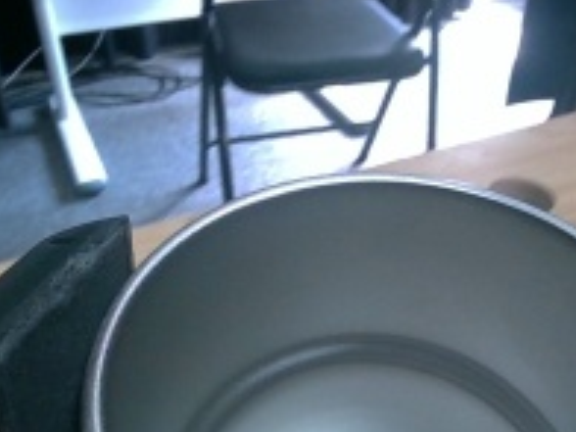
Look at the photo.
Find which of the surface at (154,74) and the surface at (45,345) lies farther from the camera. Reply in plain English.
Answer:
That would be the surface at (154,74).
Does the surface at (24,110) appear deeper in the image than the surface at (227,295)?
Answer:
yes
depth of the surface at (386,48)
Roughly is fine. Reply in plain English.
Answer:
It's 1.14 metres away.
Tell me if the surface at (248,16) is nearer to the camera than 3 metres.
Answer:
yes
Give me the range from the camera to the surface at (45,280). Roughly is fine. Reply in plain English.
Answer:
The depth is 0.08 metres.
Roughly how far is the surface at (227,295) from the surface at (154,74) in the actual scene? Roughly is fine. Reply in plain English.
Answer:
Somewhere around 2.08 metres.
